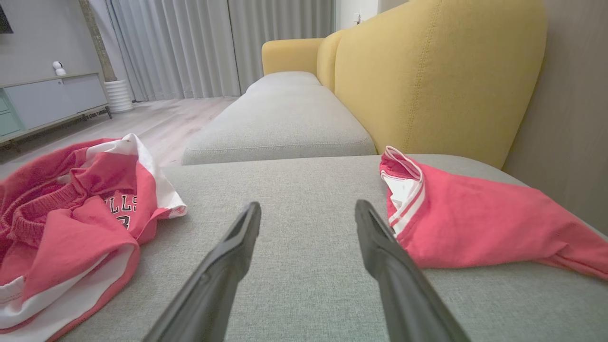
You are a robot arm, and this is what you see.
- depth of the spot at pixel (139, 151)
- Its depth is about 29.1 cm.
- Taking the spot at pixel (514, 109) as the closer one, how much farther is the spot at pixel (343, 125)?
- Estimated 18.3 cm.
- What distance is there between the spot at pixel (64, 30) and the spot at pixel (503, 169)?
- Estimated: 392.8 cm.
